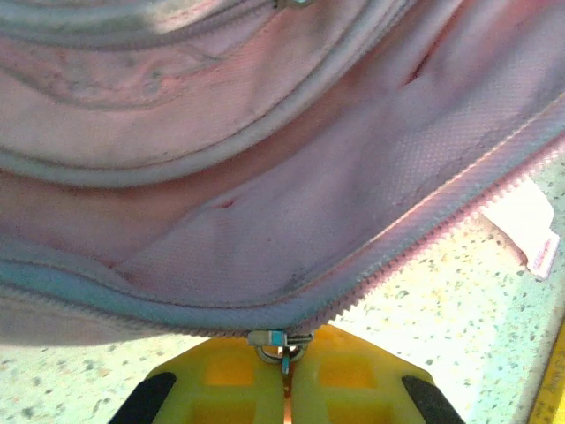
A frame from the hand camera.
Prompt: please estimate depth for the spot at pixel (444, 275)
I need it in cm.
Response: around 17.4cm

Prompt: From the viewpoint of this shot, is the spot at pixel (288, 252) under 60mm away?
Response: no

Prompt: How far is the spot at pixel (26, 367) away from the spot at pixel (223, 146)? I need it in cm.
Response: around 11.8cm

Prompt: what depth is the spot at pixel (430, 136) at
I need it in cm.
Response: around 9.7cm

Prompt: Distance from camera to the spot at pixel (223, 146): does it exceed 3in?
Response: yes

